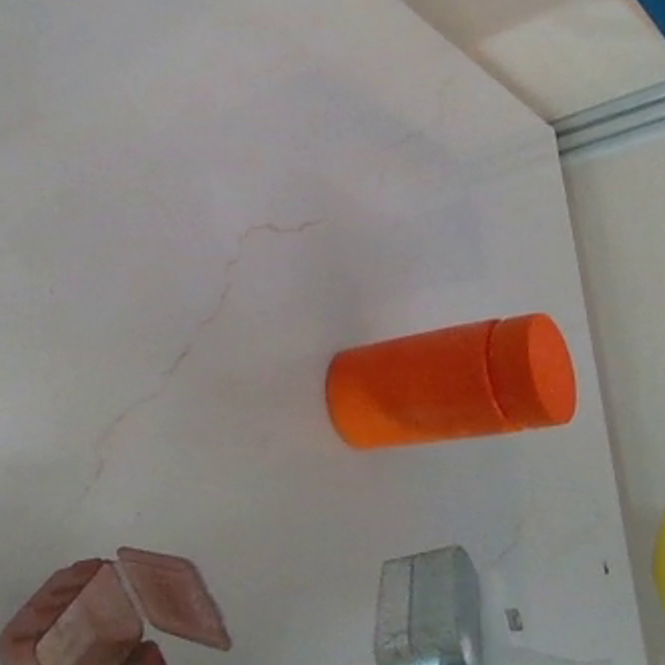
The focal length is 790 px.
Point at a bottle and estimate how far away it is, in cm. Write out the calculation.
Pixel: (451, 382)
Opposite edges: (326, 402), (572, 365)
Apparent size = sqrt((572 - 326)^2 + (402 - 365)^2) = 249 px
Actual size ≈ 11.8 cm
Depth = focal length * actual size / apparent size = 790 * 11.8 / 249 = 37.4 cm
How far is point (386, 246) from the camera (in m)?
0.485
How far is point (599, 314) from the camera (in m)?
0.764
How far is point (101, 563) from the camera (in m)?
0.222
